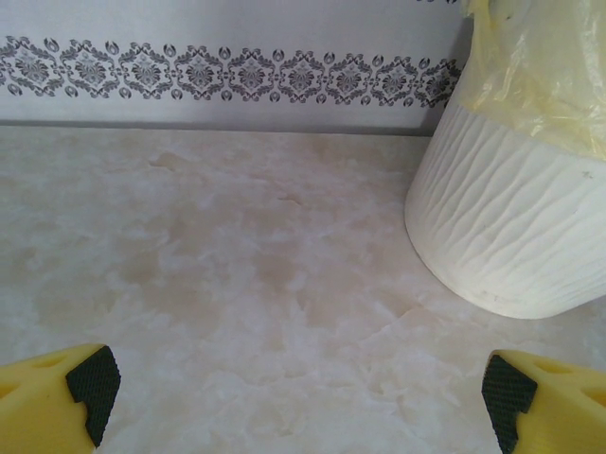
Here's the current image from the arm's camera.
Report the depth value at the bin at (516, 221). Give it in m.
0.285 m

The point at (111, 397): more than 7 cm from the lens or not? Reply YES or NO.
YES

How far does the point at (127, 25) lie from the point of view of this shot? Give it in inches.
14.9 in

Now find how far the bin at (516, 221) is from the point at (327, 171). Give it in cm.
23.3 cm

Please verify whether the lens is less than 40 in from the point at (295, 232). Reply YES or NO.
YES

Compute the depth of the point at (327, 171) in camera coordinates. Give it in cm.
46.5 cm

